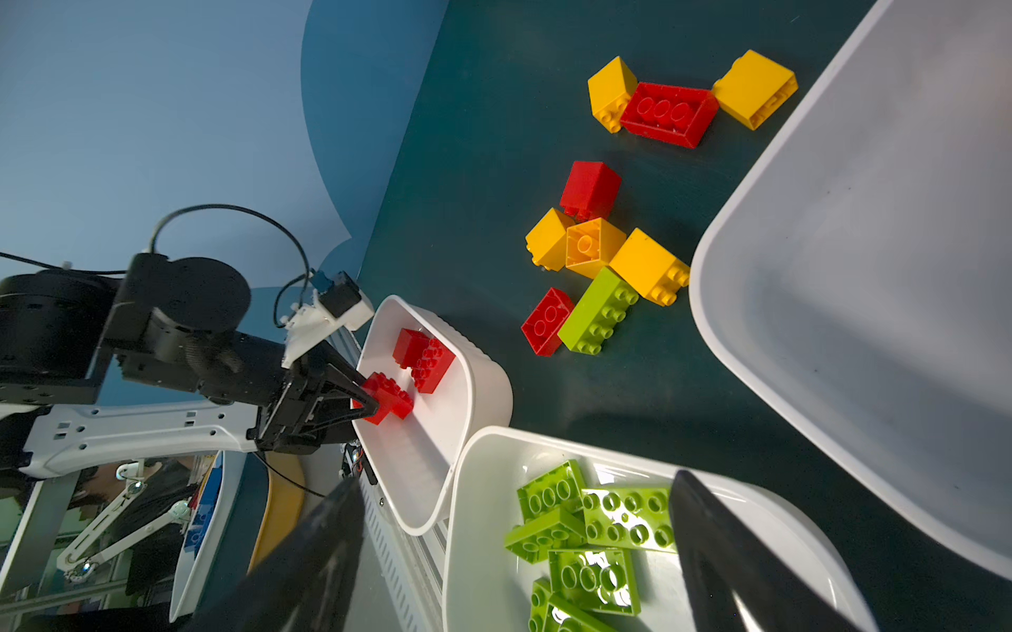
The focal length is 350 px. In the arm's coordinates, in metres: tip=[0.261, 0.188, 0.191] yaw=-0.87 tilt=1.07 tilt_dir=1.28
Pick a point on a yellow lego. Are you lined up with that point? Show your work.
Yellow lego: at (757, 84)
Spot straight below the gripper: (717, 457)
Error right in the picture ≈ 0.070 m
Error up in the picture ≈ 0.210 m
Picture right, in the arm's axes = (cos(yaw), sin(yaw)) = (cos(-0.87), sin(-0.87)) = (0.645, -0.764)
Picture up, in the arm's axes = (-sin(yaw), cos(yaw)) = (0.764, 0.645)
Move = error right * picture right + error up * picture up = 0.070 * (0.645, -0.764) + 0.210 * (0.764, 0.645) = (0.206, 0.082) m
Goal = tip + move = (0.261, 0.188) + (0.206, 0.082) = (0.467, 0.270) m
Length of the move = sqrt(0.206^2 + 0.082^2) = 0.222 m
Lined up (within 0.02 m)? 0.222 >= 0.02, so no
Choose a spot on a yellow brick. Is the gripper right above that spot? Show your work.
Yellow brick: at (613, 84)
Spot straight below the gripper: (717, 457)
Error right in the picture ≈ -0.017 m
Error up in the picture ≈ 0.271 m
Picture right, in the arm's axes = (cos(yaw), sin(yaw)) = (cos(-0.87), sin(-0.87)) = (0.645, -0.764)
Picture up, in the arm's axes = (-sin(yaw), cos(yaw)) = (0.764, 0.645)
Move = error right * picture right + error up * picture up = -0.017 * (0.645, -0.764) + 0.271 * (0.764, 0.645) = (0.196, 0.188) m
Goal = tip + move = (0.261, 0.188) + (0.196, 0.188) = (0.457, 0.376) m
Length of the move = sqrt(0.196^2 + 0.188^2) = 0.272 m
Lined up (within 0.02 m)? 0.272 >= 0.02, so no
